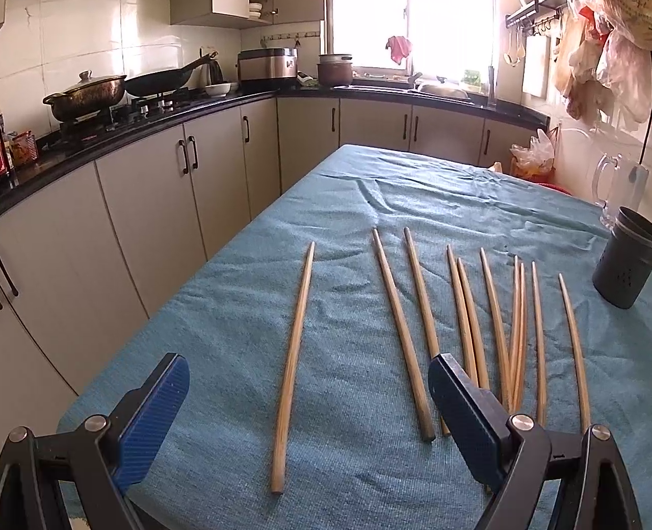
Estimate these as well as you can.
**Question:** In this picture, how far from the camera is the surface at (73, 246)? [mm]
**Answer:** Its depth is about 626 millimetres.

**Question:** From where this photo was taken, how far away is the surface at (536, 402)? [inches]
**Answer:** 6.8 inches.

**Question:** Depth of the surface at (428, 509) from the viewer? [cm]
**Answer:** It's roughly 11.9 centimetres from the lens.

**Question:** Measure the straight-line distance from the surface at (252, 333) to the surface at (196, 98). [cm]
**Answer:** Roughly 147.1 centimetres in a straight line.

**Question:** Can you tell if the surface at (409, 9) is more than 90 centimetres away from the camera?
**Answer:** yes

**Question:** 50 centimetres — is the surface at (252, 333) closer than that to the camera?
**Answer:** yes

